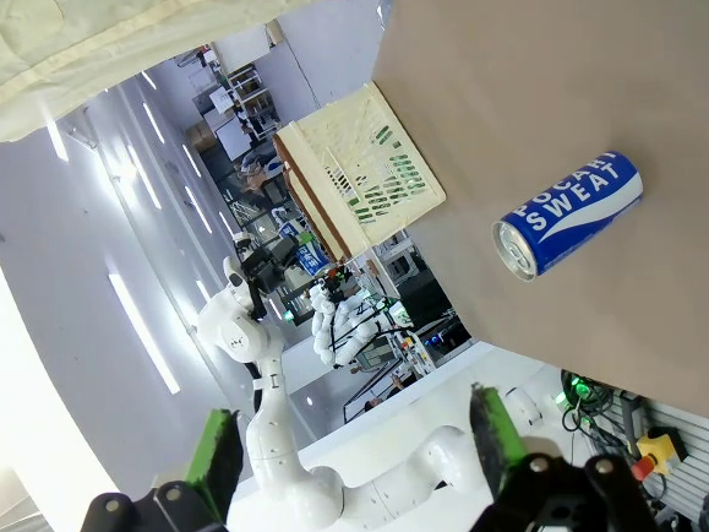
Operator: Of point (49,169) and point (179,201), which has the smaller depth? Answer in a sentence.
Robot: That's point (49,169).
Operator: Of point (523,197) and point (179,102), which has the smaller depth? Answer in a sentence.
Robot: That's point (523,197).
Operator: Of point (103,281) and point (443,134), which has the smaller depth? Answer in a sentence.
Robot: That's point (443,134).
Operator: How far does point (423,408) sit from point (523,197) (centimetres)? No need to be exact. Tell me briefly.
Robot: ~158 cm
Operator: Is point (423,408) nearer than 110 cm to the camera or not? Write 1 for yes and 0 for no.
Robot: 0
